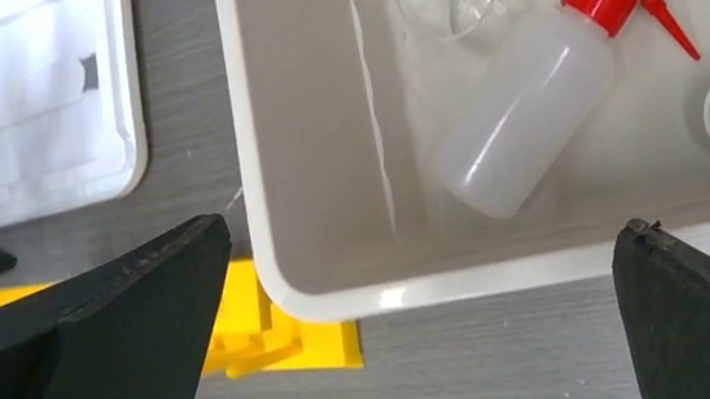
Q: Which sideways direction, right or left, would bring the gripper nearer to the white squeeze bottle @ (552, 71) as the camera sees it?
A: Right.
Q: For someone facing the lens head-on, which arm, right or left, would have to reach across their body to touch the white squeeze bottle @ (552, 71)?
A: Right.
